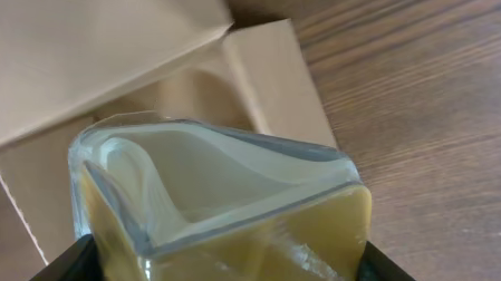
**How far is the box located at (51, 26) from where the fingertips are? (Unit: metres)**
0.144 m from the fingertips.

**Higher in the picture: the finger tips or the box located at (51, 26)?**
The box located at (51, 26) is higher in the picture.

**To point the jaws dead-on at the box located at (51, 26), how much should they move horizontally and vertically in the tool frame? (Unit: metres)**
Move the gripper 0.086 m left and 0.039 m up.

